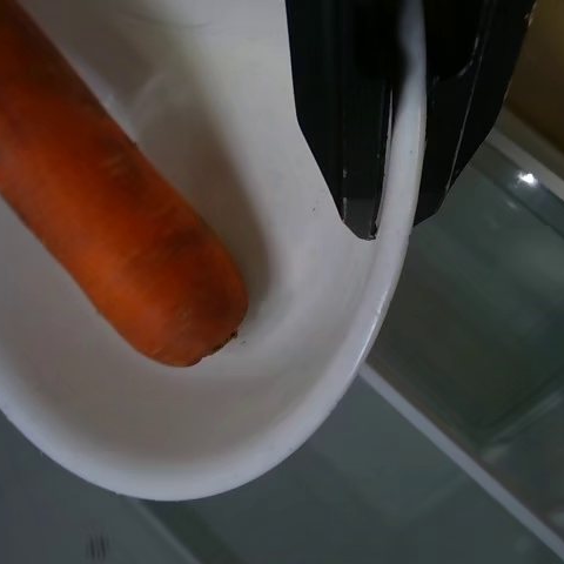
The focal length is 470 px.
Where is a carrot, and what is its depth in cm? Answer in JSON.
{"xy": [98, 225], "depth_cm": 12.5}
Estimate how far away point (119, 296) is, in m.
0.13
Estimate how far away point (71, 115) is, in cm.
12.8
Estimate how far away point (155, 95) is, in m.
0.15
